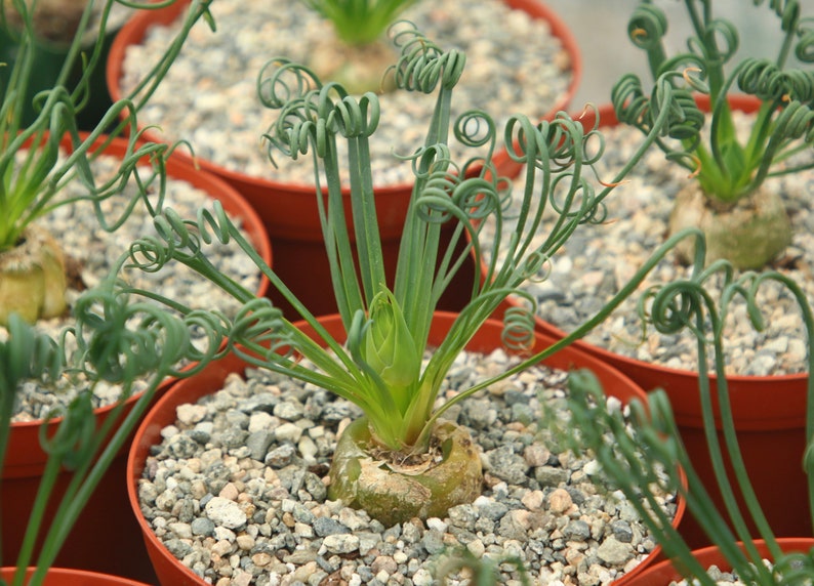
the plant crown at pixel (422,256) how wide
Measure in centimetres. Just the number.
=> 11.6
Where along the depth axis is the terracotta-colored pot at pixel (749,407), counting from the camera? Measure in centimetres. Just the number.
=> 46.0
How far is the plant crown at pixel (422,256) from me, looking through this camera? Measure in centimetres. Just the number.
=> 41.2
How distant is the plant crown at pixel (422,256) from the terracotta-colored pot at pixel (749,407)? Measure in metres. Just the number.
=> 0.103
